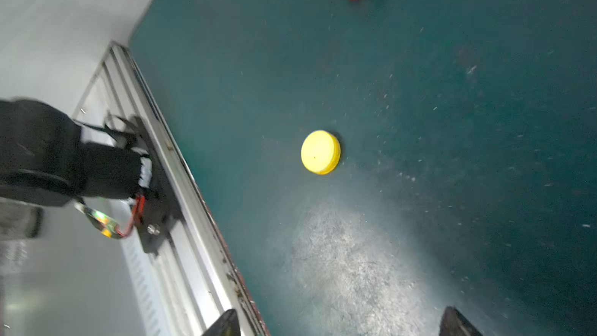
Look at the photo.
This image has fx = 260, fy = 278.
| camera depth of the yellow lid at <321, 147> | 21.8 cm |
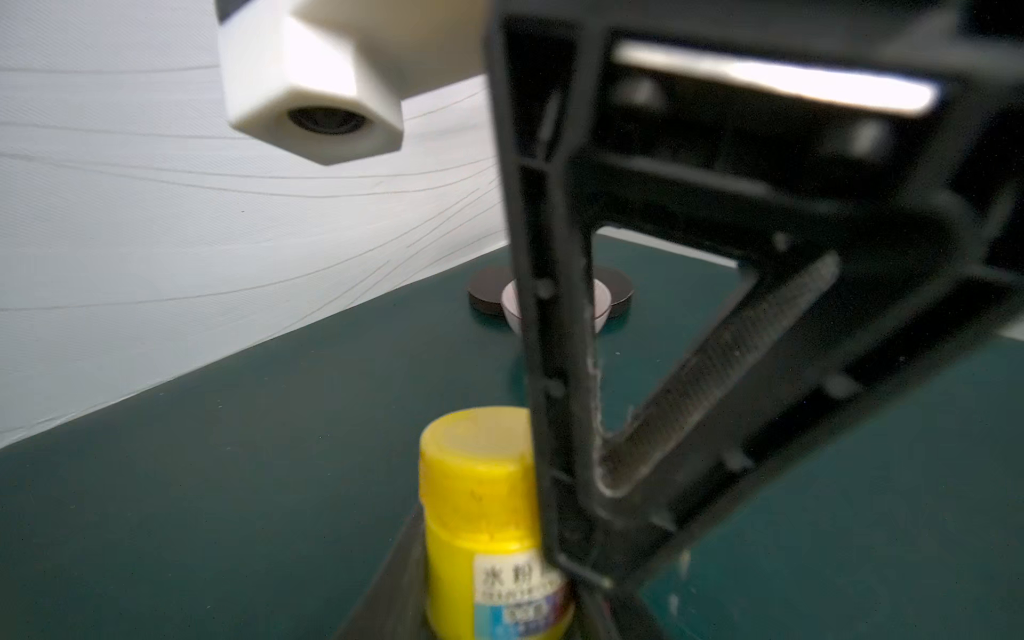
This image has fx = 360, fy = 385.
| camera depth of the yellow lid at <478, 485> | 6.6 cm |
